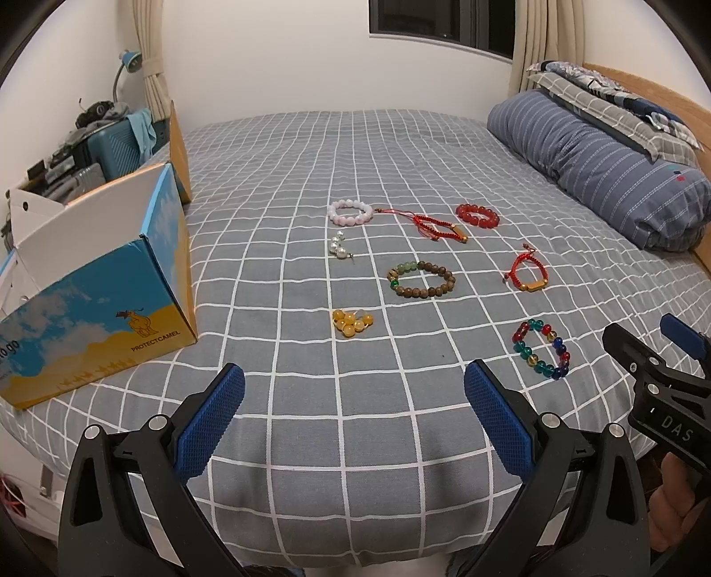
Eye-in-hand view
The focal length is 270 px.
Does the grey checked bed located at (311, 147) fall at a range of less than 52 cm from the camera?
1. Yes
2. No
2.
